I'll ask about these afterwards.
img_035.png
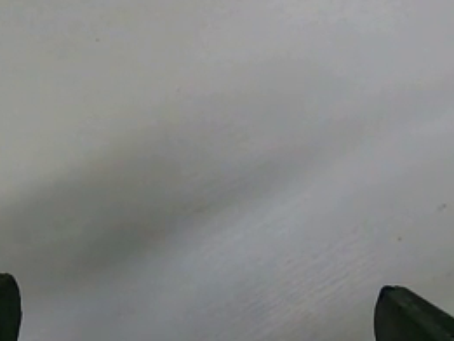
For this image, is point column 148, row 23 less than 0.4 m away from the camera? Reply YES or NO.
YES
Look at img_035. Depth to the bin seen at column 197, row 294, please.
0.247 m
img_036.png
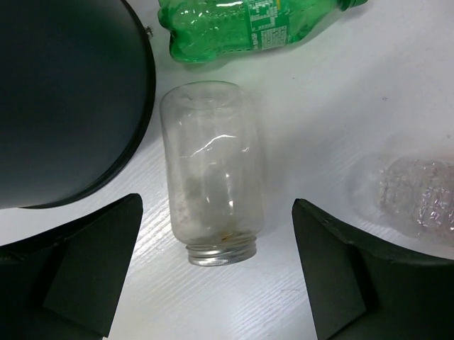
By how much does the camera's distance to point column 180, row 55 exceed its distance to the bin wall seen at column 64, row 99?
0.069 m
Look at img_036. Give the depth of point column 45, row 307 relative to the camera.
0.073 m
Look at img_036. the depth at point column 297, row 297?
0.241 m
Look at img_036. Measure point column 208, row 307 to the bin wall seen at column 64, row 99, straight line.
0.200 m
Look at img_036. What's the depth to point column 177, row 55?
0.221 m
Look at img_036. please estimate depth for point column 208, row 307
0.247 m
